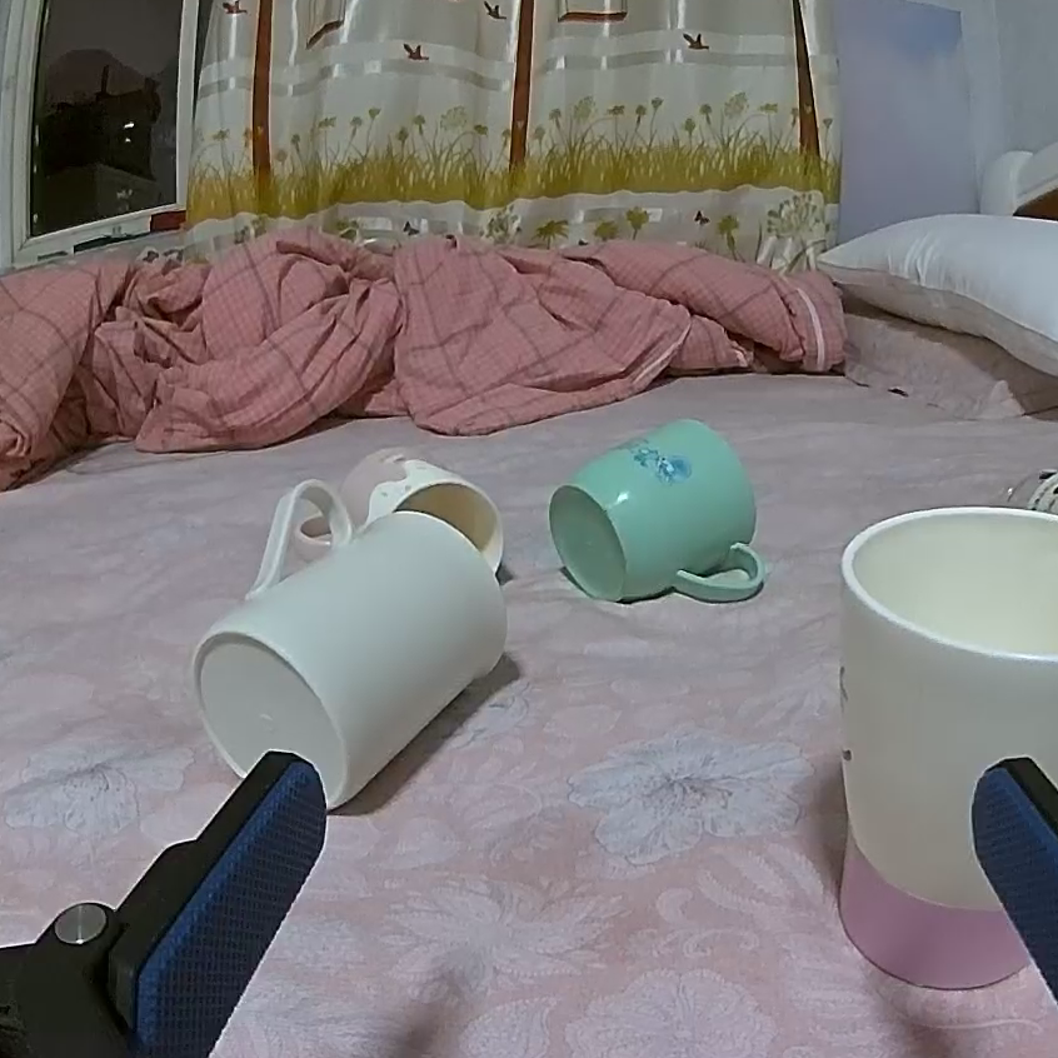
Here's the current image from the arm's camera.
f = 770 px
Would it be incorrect to say the green mug at pixel (663, 512) sits farther from the lens than the plain white mug at pixel (337, 659)?
=> no
If a robot that mixes up left and right were told to grab the one on the right in this view, which of the green mug at pixel (663, 512) or the plain white mug at pixel (337, 659) would it grab?
=> the plain white mug
Would the plain white mug at pixel (337, 659) need a longer hook than the green mug at pixel (663, 512) to pull it in to the camera?
=> no
Splitting the image down the middle, would the left piece hold more or less of the plain white mug at pixel (337, 659) than the right piece?
=> more
